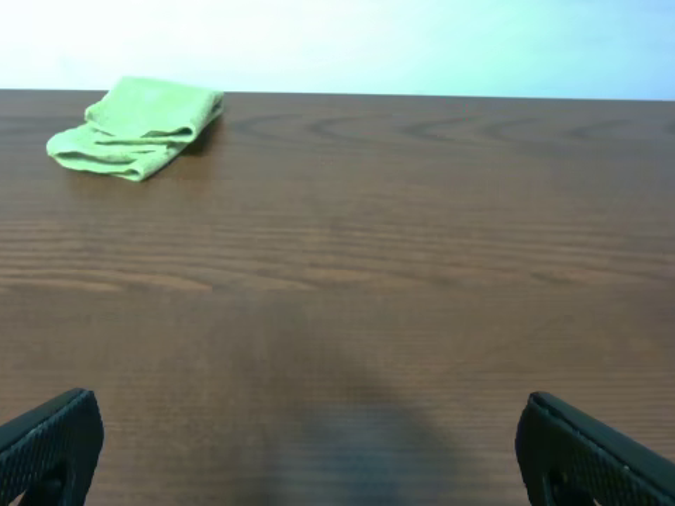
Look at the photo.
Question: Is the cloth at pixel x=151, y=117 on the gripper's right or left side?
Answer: Left

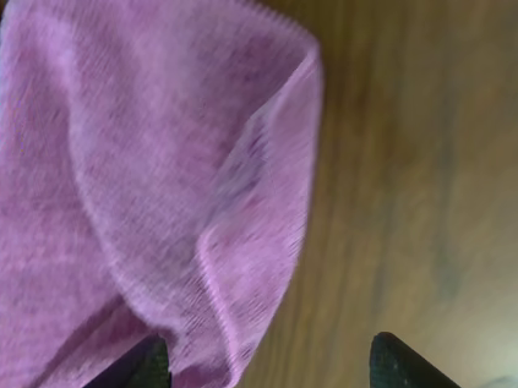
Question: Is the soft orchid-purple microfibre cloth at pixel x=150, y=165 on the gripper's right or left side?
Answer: Left

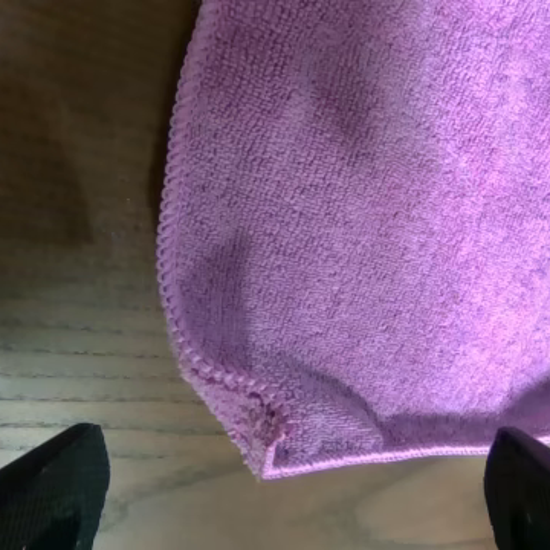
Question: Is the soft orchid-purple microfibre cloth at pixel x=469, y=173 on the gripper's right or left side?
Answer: Right

